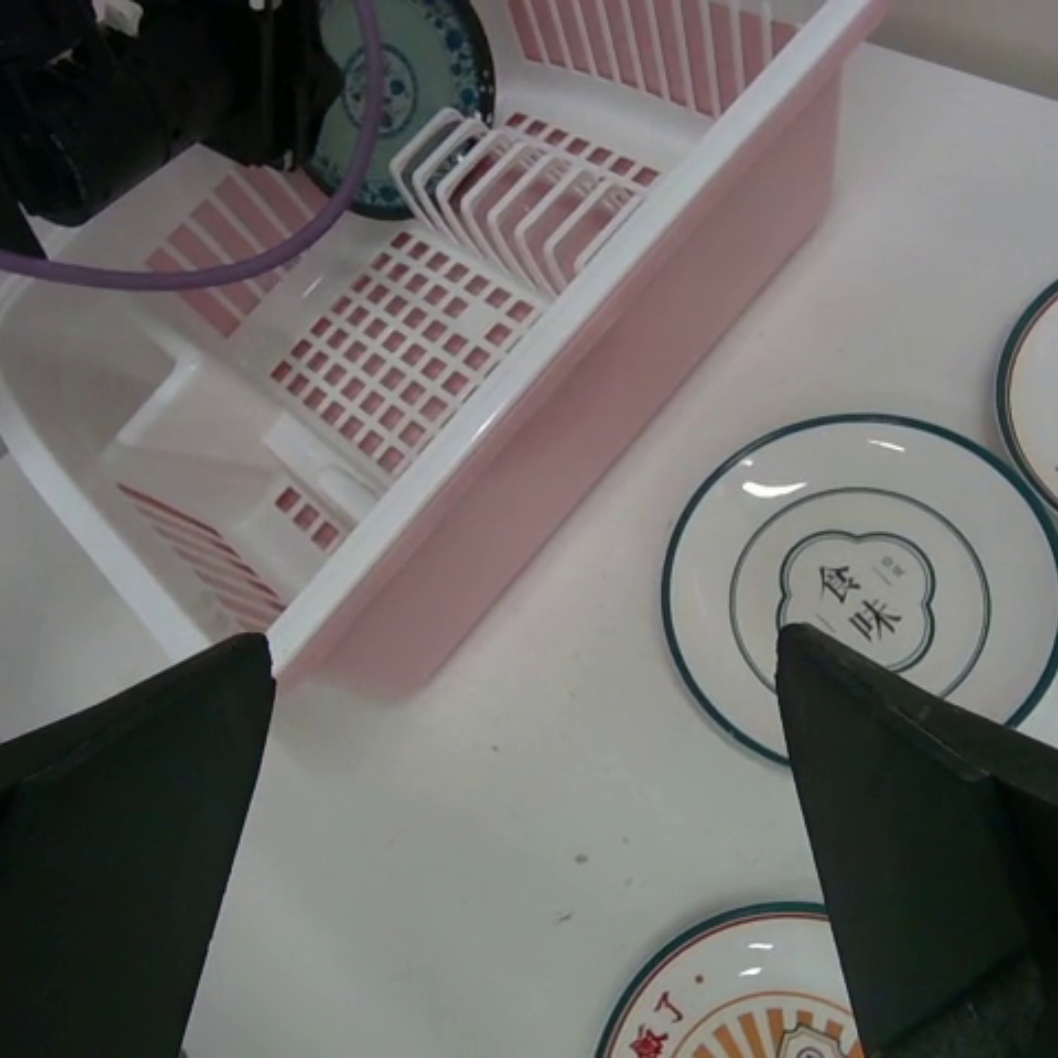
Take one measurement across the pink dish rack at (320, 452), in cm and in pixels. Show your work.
True size ≈ 40.7 cm
Opposite edges: (93, 557), (837, 108)
Size in the image = √((837 - 93)² + (557 - 108)²) = 869 px
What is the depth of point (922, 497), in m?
0.421
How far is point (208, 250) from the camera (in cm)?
53.3
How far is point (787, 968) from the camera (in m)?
0.360
